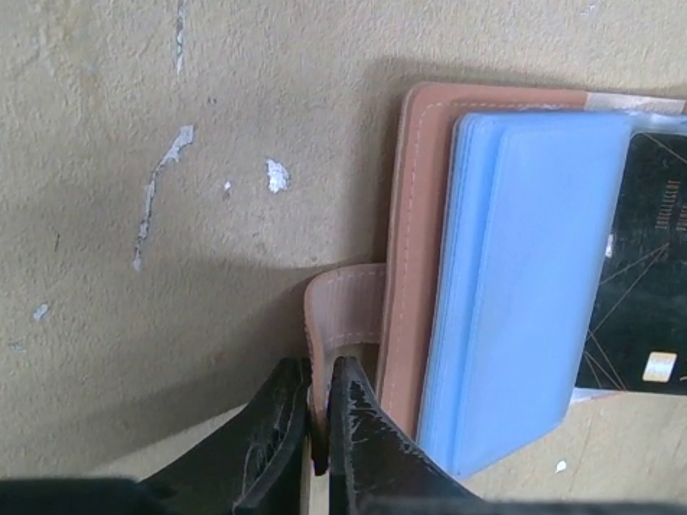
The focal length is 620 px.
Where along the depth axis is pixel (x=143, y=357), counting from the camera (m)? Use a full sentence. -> The camera sees pixel (x=143, y=357) at a depth of 0.132 m.
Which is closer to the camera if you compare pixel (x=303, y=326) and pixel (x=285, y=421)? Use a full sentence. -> Comparing pixel (x=303, y=326) and pixel (x=285, y=421), the smaller distance from the camera belongs to pixel (x=285, y=421).
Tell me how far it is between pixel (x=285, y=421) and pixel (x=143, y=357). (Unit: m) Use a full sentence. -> As the crow flies, pixel (x=285, y=421) to pixel (x=143, y=357) is 0.047 m.
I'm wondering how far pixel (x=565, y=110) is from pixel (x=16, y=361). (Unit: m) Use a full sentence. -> Taking depth into account, pixel (x=16, y=361) and pixel (x=565, y=110) are 0.137 m apart.
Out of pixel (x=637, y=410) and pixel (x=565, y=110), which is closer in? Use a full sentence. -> Of pixel (x=637, y=410) and pixel (x=565, y=110), the camera is closer to pixel (x=565, y=110).
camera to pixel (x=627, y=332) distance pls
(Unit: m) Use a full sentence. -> The z-distance from the camera to pixel (x=627, y=332) is 0.185 m.
